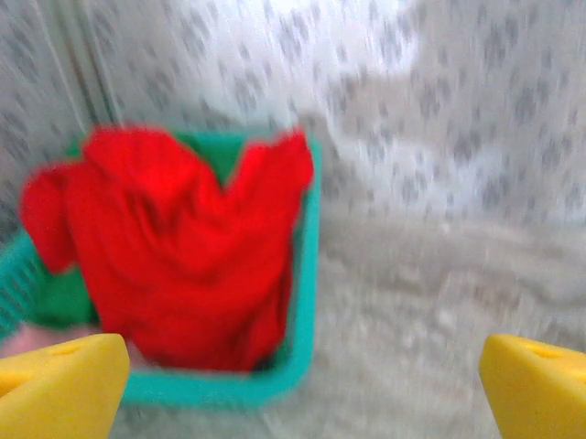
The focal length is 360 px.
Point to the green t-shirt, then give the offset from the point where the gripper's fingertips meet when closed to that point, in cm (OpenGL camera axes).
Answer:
[55, 306], offset (-20.1, -3.7, -20.1)

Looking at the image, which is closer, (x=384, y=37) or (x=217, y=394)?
(x=217, y=394)

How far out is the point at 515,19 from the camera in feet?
1.255

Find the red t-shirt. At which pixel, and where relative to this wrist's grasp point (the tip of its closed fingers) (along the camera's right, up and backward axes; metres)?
[183, 247], offset (-0.093, 0.013, -0.196)

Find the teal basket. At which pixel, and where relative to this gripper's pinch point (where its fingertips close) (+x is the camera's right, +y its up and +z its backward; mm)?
(307, 274), offset (6, -8, -190)

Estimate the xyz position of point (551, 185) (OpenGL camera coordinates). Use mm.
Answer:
(355, 49, -496)

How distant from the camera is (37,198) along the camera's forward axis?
330mm

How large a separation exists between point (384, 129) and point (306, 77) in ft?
0.396

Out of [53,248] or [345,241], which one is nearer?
[53,248]

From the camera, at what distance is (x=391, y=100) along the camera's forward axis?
44.5 centimetres

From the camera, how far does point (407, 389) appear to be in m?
0.316

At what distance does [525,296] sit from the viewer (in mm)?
399

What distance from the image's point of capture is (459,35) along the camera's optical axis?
0.396 metres

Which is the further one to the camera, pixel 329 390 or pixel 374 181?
pixel 374 181

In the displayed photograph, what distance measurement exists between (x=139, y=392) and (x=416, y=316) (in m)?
0.275

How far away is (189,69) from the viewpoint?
445 mm

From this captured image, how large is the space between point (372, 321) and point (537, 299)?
0.632ft

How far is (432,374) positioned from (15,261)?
0.375m

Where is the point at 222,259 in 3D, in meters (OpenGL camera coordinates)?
(-0.059, -0.031, -0.287)

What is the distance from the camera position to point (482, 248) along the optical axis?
1.520ft
